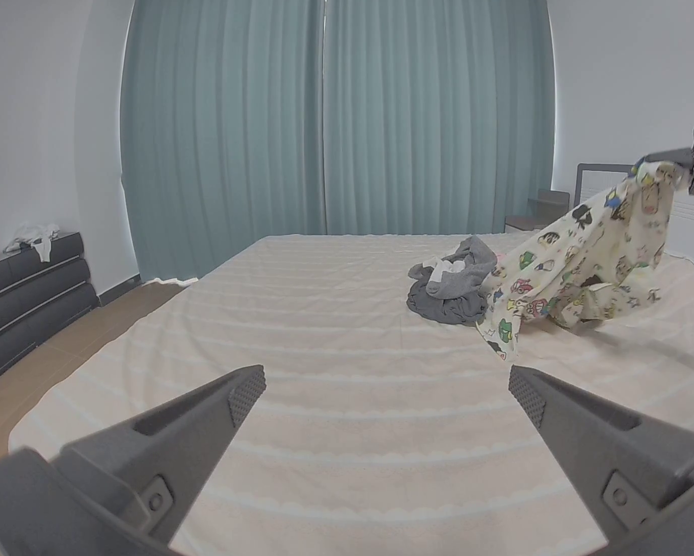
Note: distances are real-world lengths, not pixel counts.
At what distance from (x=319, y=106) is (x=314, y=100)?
0.176 feet

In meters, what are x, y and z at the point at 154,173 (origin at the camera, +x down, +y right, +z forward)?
(-0.721, -1.478, 1.663)

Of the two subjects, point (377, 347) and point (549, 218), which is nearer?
point (377, 347)

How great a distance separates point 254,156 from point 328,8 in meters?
1.111

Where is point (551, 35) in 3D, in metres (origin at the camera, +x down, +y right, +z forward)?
(-1.742, 1.448, 1.024)

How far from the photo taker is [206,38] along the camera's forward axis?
126.5cm

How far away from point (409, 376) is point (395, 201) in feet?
4.482

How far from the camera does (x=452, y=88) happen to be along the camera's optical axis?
4.286 feet

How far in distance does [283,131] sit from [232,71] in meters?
0.578

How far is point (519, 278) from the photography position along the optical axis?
46.5 centimetres

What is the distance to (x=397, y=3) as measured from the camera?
1103 millimetres

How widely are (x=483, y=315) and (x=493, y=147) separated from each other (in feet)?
4.782

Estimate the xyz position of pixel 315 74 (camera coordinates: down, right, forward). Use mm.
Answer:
(-1250, -238, 1341)

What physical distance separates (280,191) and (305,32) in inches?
41.84

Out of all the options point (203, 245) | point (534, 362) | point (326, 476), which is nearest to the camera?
point (326, 476)

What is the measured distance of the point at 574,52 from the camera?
885 mm

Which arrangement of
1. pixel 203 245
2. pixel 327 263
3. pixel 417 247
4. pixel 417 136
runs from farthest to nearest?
pixel 203 245
pixel 417 136
pixel 417 247
pixel 327 263

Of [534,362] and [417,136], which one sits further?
[417,136]

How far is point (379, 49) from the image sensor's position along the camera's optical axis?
4.098ft

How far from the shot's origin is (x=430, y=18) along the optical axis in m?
1.125

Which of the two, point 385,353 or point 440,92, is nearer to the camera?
point 385,353

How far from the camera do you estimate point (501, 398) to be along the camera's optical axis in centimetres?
36.5

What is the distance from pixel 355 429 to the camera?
35.8cm
